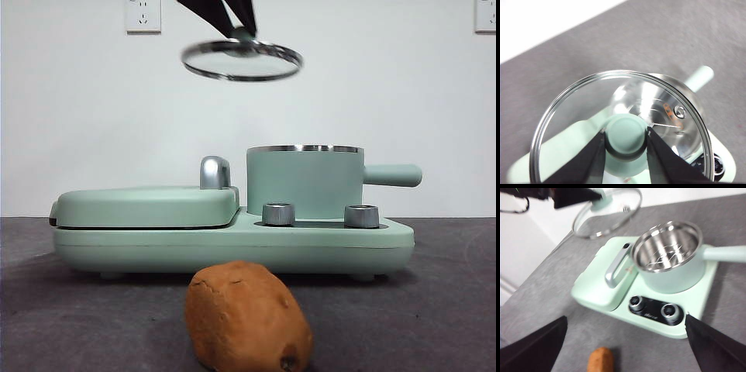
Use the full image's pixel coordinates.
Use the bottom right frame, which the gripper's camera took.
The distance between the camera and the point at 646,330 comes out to 43 cm.
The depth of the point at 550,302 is 66 cm.
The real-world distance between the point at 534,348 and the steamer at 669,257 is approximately 37 cm.
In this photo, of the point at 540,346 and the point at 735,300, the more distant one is the point at 735,300.
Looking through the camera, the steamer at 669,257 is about 41 cm away.
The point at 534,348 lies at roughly 9 cm from the camera.
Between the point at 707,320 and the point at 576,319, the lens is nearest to the point at 707,320.
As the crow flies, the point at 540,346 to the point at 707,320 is 37 cm.
